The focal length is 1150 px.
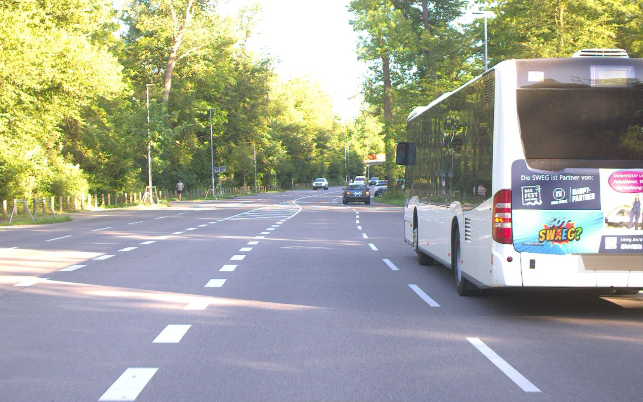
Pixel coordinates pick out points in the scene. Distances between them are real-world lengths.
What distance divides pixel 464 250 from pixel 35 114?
37.1 metres

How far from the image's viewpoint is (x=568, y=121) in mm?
11582

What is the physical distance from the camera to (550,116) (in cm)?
1153

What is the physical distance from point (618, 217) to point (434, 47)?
215 feet

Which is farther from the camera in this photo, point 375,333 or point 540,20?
point 540,20

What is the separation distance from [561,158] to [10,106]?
40528 mm

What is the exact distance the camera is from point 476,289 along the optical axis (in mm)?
14925

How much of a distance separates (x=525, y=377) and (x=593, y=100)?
355cm

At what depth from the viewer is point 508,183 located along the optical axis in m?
12.0

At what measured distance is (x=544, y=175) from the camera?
11558 mm

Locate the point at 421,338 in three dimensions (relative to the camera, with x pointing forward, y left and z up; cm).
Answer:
(1130, -101, -138)

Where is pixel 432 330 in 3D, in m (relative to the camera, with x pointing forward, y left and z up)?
(12.00, -1.19, -1.38)

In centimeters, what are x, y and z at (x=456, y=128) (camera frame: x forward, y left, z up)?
(1672, -200, 99)

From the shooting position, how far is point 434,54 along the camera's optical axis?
252 ft

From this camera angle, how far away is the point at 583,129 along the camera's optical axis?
11.6m

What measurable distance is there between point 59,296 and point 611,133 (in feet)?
24.9

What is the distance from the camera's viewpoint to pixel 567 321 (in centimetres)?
1281

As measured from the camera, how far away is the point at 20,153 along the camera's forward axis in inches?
1906

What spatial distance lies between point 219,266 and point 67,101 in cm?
3271

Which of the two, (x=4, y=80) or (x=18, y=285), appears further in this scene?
(x=4, y=80)

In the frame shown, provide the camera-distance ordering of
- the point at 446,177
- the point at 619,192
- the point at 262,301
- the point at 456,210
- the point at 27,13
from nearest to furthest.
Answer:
1. the point at 619,192
2. the point at 262,301
3. the point at 456,210
4. the point at 446,177
5. the point at 27,13

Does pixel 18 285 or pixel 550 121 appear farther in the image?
pixel 18 285

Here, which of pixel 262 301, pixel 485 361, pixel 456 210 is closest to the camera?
pixel 485 361
